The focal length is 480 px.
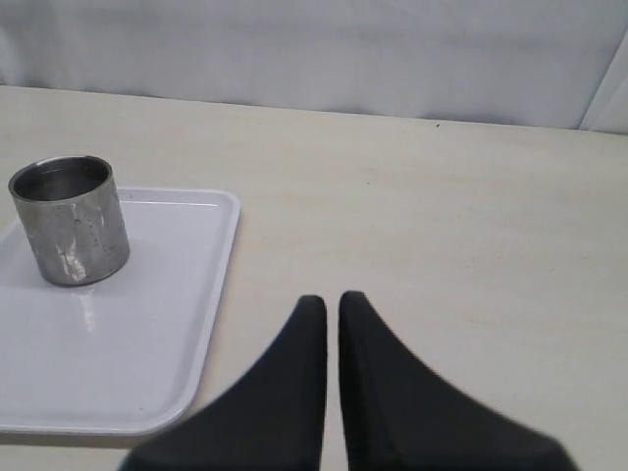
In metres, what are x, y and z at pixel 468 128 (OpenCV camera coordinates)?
(0.224, -0.127, 0.700)

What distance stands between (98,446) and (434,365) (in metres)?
0.22

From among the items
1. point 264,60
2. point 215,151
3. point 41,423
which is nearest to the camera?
point 41,423

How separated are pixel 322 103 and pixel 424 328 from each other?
45.0 cm

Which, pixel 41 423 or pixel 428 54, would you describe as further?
pixel 428 54

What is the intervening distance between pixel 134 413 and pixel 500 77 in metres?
0.62

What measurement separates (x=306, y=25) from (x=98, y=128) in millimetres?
309

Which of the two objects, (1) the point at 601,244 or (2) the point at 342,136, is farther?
(2) the point at 342,136

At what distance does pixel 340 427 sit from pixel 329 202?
10.05 inches

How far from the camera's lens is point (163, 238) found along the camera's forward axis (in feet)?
1.46

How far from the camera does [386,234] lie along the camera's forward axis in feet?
1.53

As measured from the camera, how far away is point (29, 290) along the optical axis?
14.97 inches

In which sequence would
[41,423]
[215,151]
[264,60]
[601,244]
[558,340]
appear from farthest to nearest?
[264,60] > [215,151] > [601,244] > [558,340] > [41,423]

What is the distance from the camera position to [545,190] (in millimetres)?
556

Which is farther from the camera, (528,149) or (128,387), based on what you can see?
(528,149)

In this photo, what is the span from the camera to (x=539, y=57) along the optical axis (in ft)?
2.19

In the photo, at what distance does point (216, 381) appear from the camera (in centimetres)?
32.0

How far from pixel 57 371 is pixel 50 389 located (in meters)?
0.01

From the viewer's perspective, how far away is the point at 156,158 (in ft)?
1.86

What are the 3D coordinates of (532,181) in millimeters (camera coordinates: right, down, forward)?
(259, -41, 576)

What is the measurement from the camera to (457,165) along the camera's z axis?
1.968 ft

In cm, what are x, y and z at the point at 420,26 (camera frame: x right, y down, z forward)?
(14.5, -25.6, 65.8)

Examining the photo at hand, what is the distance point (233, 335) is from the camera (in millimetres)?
353
